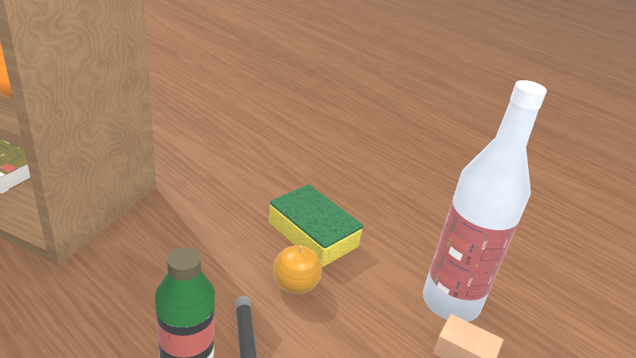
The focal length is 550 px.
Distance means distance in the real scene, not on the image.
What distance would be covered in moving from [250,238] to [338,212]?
12.6 cm

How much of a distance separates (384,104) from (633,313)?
602mm

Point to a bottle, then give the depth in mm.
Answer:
(185,308), 504 mm

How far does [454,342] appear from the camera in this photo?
612 millimetres

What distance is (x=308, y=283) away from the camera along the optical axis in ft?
2.160

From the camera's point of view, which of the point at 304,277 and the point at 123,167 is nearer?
the point at 304,277

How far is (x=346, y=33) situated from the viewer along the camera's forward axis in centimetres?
145.4

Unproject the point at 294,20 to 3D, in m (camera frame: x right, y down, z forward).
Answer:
(-0.062, -0.426, 1.488)

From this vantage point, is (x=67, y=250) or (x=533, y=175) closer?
(x=67, y=250)

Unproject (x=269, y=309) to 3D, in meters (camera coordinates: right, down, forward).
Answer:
(-0.058, 0.156, 0.661)

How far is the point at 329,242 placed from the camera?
71.0cm

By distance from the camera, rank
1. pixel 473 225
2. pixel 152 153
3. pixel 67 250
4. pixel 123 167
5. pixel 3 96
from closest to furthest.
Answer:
pixel 473 225 < pixel 3 96 < pixel 67 250 < pixel 123 167 < pixel 152 153

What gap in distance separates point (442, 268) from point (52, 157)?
0.462 metres

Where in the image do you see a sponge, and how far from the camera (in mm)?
(315, 223), 739 mm

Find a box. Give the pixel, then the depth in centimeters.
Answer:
(465, 341), 61.5 centimeters

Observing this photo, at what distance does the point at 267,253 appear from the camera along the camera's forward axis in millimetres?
740

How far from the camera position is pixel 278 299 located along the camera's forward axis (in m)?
0.675

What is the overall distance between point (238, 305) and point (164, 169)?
12.43 inches

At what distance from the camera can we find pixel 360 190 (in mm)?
882

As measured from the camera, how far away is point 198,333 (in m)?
0.526
